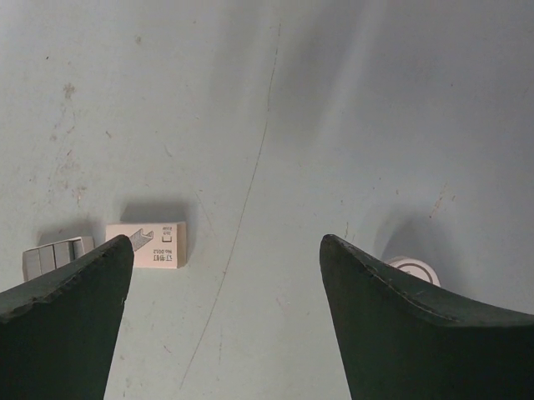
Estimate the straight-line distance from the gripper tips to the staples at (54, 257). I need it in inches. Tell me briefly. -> Around 6.7 in, I'd say.
